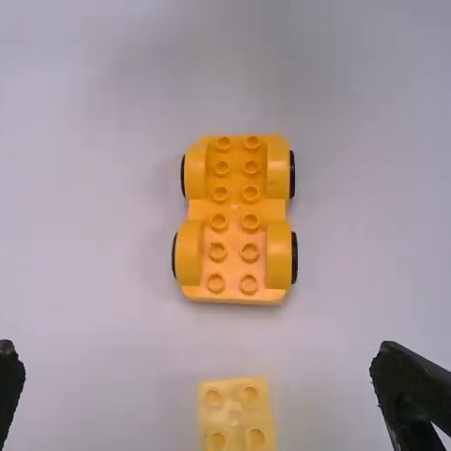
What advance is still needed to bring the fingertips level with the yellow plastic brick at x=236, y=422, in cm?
3.2 centimetres

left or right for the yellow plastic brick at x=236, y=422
Right

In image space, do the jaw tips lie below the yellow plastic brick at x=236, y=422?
No

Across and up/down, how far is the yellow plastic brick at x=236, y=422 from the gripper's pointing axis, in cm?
Right 1.8 centimetres, down 6.8 centimetres

